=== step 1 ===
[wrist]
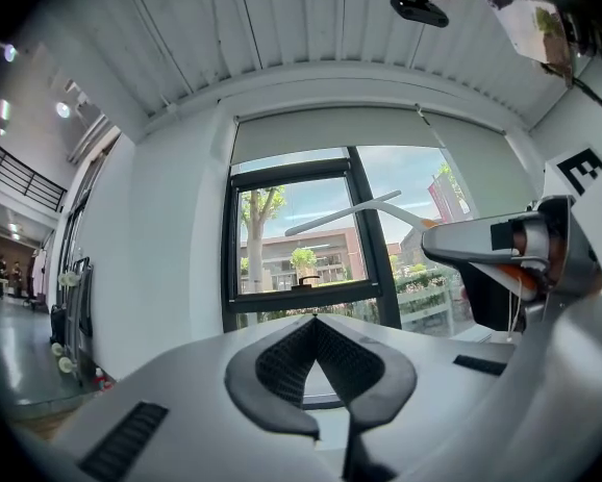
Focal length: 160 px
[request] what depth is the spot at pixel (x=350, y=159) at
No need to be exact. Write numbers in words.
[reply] Ninety-nine centimetres.
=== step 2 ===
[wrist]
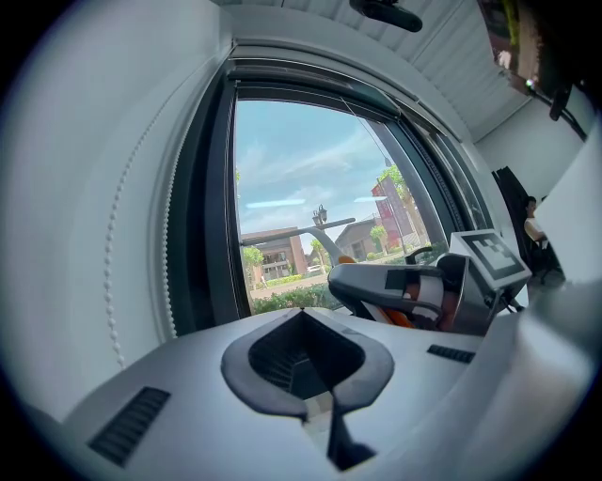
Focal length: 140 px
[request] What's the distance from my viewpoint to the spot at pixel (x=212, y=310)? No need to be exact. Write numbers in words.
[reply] Fourteen centimetres.
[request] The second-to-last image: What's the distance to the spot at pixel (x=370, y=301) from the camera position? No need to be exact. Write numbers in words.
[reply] Eighty-three centimetres.
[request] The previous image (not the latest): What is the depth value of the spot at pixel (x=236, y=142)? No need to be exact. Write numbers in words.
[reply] One hundred twelve centimetres.
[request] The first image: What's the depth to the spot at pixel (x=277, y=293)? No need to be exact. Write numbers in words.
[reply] Eighty-eight centimetres.
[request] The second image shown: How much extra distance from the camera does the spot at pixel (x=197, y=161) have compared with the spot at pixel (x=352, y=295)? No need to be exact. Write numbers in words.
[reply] Five centimetres.
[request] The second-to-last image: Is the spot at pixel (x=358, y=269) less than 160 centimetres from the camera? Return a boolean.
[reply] True
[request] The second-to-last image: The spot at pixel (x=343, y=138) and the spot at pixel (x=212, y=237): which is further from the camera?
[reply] The spot at pixel (x=343, y=138).
